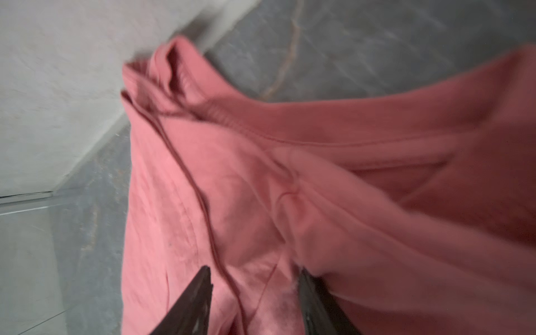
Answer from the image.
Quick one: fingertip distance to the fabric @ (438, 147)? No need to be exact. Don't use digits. Nine centimetres
